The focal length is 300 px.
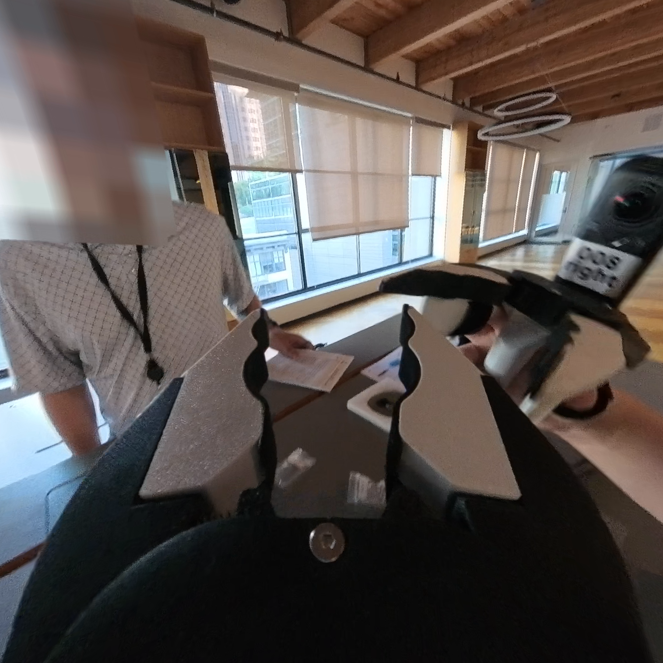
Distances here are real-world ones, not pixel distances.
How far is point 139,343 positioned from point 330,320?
3.573 meters

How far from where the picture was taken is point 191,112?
2756 mm

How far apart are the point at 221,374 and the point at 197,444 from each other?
0.025 metres

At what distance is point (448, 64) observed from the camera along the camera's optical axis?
4.341 meters

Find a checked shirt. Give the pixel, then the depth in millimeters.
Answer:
(105, 301), 596 millimeters

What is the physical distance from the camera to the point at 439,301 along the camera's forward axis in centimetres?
18.3

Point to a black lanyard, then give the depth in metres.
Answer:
(146,339), 0.624 metres

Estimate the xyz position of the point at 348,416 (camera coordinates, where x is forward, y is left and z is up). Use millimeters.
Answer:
(514, -30, -150)

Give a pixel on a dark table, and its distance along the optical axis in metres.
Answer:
[319, 434], 0.478 metres

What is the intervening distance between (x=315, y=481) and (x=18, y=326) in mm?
661

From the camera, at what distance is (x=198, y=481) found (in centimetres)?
6.3

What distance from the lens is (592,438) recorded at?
22.8cm

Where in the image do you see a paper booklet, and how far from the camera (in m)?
(312, 368), 0.666 m

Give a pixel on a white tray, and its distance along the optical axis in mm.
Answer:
(369,403), 535 mm

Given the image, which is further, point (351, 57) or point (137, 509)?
point (351, 57)

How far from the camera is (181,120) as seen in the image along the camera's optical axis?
2.718 m

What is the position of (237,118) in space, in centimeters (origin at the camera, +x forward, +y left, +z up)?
(318.4, 98.6, 222.9)

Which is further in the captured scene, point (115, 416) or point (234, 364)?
point (115, 416)

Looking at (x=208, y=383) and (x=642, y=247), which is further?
(x=642, y=247)

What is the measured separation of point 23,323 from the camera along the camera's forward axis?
0.597 m

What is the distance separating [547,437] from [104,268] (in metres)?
0.826

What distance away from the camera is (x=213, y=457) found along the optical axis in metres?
0.068
